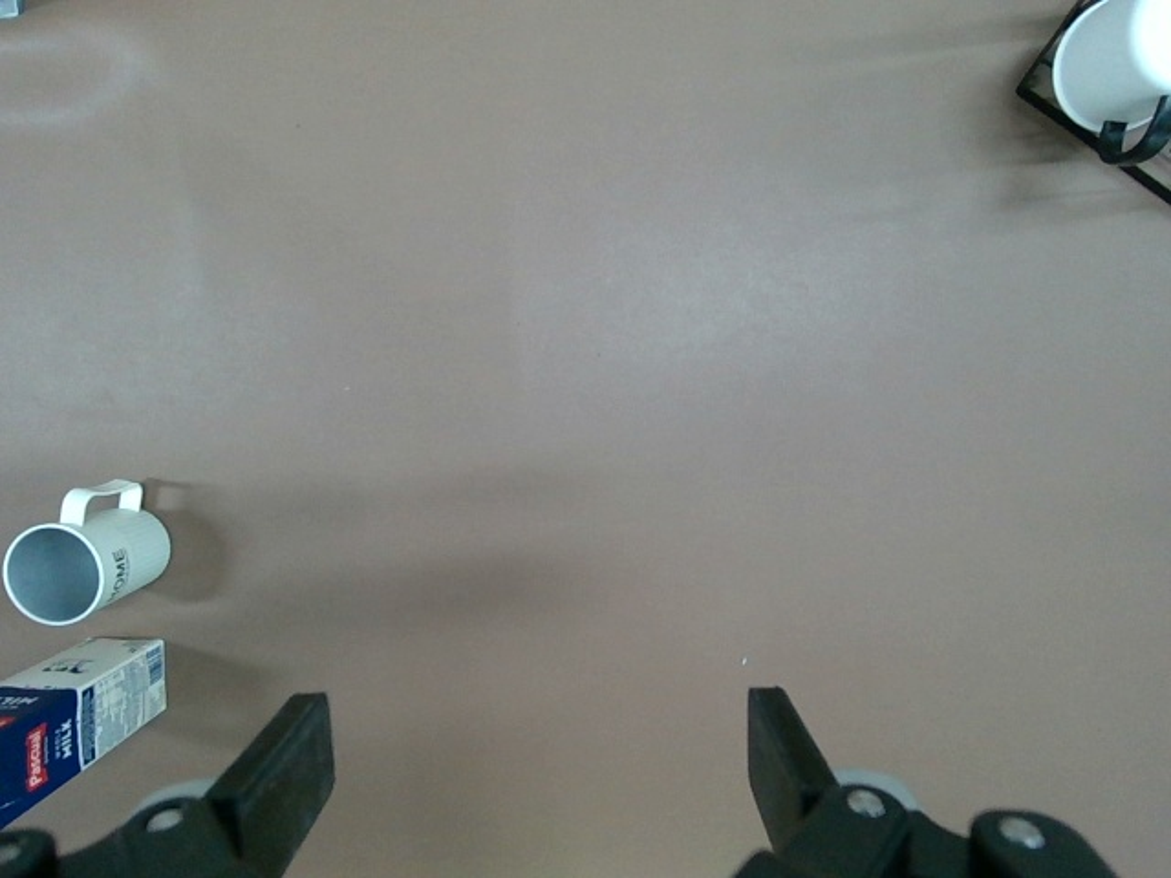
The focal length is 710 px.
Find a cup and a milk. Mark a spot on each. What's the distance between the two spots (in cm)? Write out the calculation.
Cup: pixel (81, 560), depth: about 59.8 cm
Milk: pixel (74, 723), depth: about 54.8 cm
Offset in the image plane: about 12.3 cm
Depth offset = 59.8 - 54.8 = 5.0 cm
Distance = sqrt(offset in the image plane^2 + depth offset^2) = sqrt(12.3^2 + 5.0^2) = 13.3 cm
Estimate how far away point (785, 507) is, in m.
0.636
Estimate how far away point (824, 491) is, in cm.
63.3
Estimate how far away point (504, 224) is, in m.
0.617
